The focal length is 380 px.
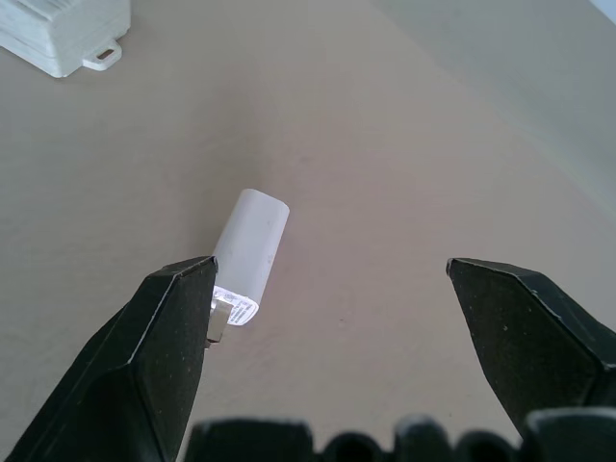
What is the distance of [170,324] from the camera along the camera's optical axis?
0.07 metres

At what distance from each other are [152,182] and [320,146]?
0.320 feet

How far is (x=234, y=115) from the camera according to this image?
0.687ft

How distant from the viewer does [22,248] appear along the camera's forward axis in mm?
144

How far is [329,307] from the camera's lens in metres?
0.18

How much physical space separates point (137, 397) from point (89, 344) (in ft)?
0.04

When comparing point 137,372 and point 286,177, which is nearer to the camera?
point 137,372

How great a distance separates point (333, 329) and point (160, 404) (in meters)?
0.12

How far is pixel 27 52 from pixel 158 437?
18.5 cm

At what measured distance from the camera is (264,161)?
202mm

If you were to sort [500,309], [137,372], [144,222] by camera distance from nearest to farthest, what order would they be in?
[137,372]
[500,309]
[144,222]

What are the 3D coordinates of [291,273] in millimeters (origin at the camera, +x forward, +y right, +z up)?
(179, -6, -20)

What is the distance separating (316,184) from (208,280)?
0.392 ft

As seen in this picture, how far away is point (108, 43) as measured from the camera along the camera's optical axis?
0.636 feet

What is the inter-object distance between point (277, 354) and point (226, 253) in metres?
0.05

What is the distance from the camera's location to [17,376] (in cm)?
12.7

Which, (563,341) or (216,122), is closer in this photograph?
(563,341)

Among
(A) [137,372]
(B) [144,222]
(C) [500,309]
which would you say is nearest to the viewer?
(A) [137,372]

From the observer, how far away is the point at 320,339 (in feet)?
0.56

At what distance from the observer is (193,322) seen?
0.09 metres

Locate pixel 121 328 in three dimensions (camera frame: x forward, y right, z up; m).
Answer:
(0.063, -0.031, -0.016)

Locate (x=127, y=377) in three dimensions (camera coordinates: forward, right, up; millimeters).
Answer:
(58, -27, -23)

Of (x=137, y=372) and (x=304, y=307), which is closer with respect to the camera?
(x=137, y=372)
